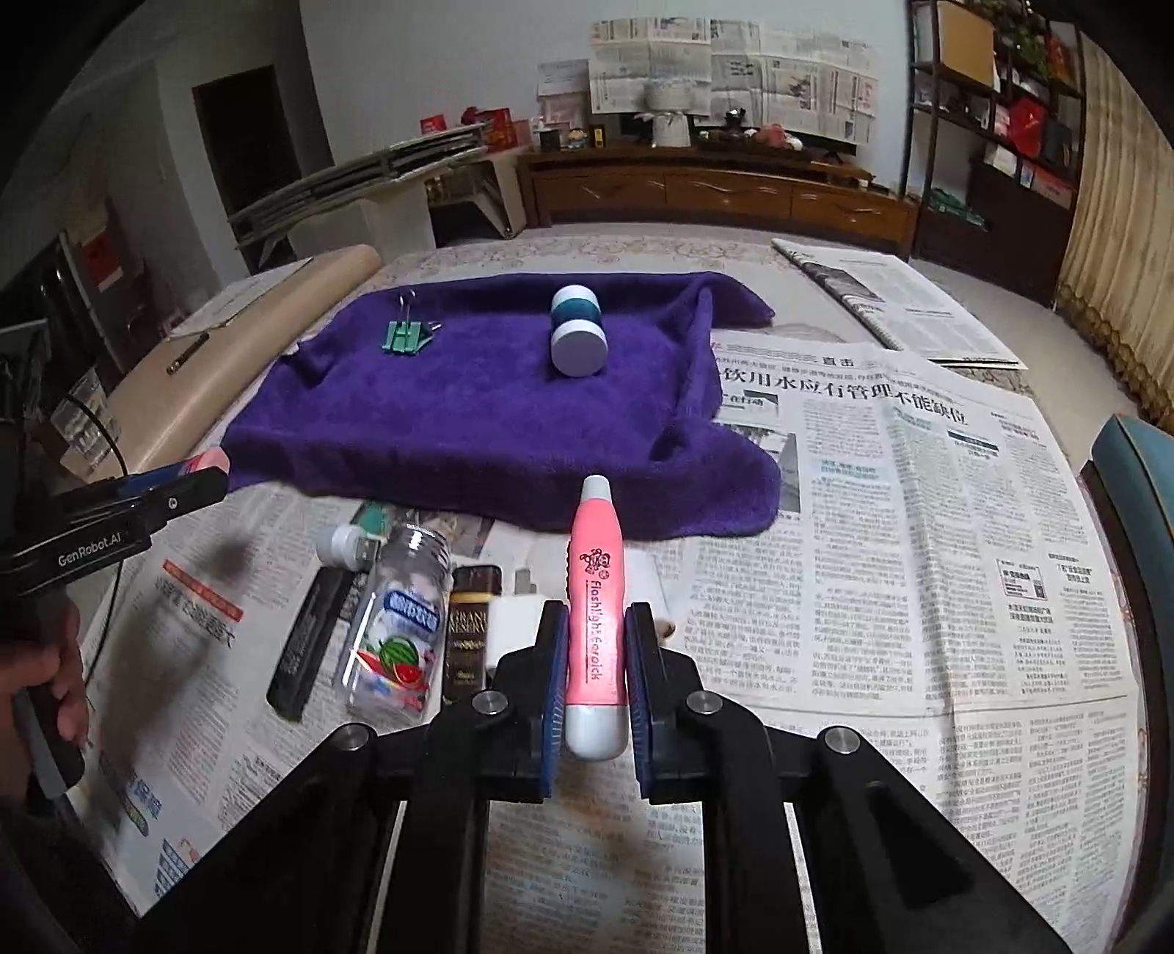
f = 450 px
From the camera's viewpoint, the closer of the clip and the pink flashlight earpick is the pink flashlight earpick.
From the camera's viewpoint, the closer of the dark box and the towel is the dark box.
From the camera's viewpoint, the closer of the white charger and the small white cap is the white charger.
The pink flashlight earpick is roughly 0.6 inches across.
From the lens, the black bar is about 6.9 inches away.
